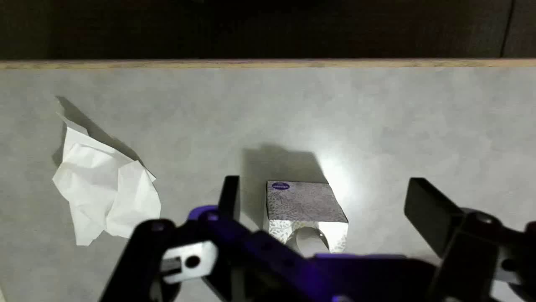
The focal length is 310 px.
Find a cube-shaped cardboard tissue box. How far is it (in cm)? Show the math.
Pixel: (302, 208)
Edges: (265, 212), (346, 219)
Size in pixels = √((346 − 265)² + (219 − 212)²) = 81 px
Actual size ≈ 11.8 cm
Depth = focal length × actual size ÷ size in pixels = 310 × 11.8 ÷ 81 = 45.2 cm
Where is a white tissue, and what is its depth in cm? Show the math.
Pixel: (103, 181)
Edges: (85, 128), (125, 237)
Size in pixels = √((125 − 85)² + (237 − 128)²) = 116 px
Actual size ≈ 20.0 cm
Depth = focal length × actual size ÷ size in pixels = 310 × 20.0 ÷ 116 = 53.4 cm
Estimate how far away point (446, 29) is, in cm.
118.4
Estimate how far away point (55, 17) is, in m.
1.141
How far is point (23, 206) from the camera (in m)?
0.575
